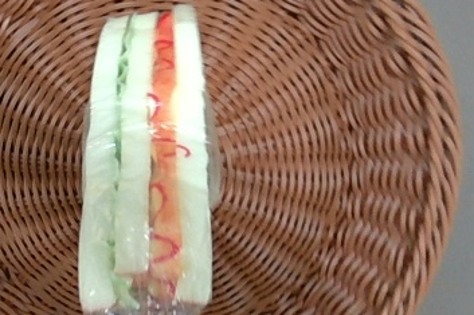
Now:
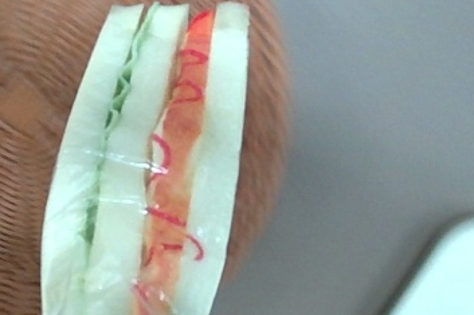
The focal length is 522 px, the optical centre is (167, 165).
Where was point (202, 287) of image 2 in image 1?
moved
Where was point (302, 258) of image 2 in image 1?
out of view
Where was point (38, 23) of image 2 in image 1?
hidden
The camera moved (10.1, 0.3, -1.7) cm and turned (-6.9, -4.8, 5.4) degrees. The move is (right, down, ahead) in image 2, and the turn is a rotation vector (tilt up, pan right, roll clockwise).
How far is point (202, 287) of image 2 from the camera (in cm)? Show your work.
Same point in image 1: it moved, so can't triangulate
Depth ≈ 13.0 cm
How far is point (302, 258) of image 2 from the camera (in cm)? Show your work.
Same point in image 1: out of view, so can't triangulate
Depth ≈ 34.3 cm
